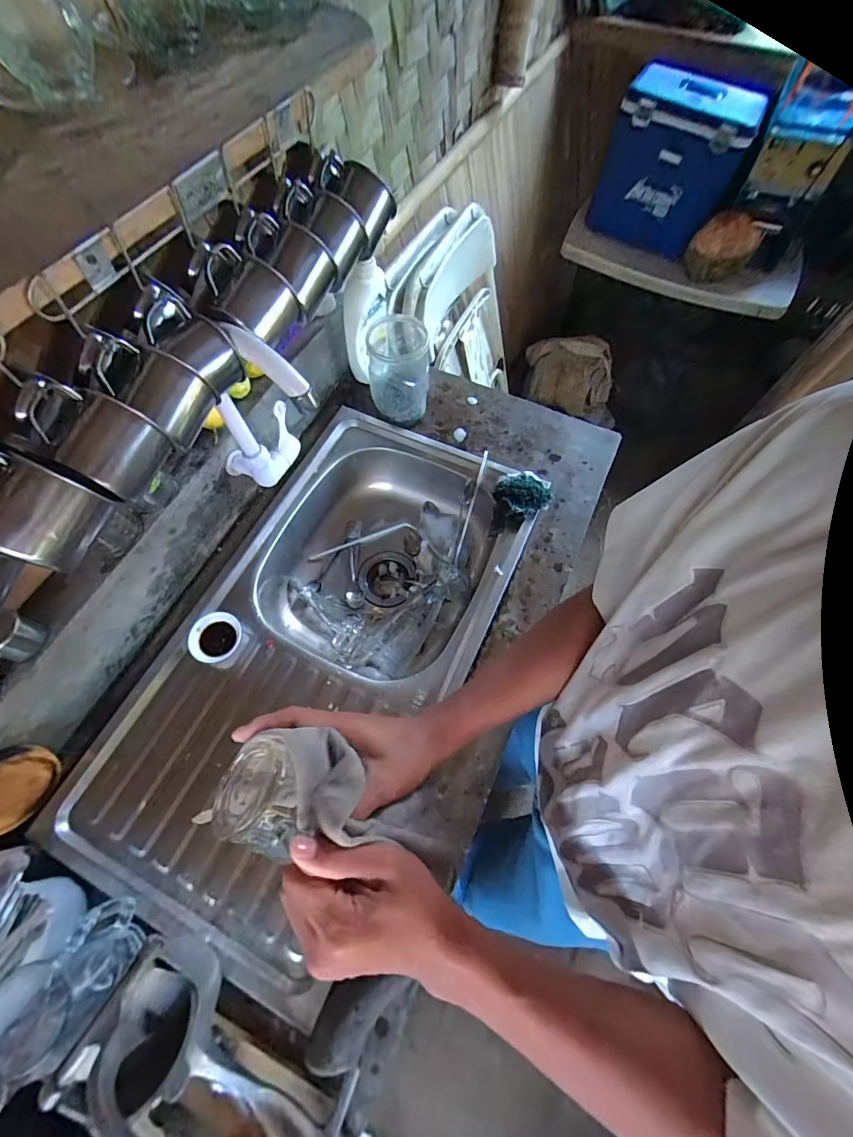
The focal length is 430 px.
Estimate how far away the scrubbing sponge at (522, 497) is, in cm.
70.0
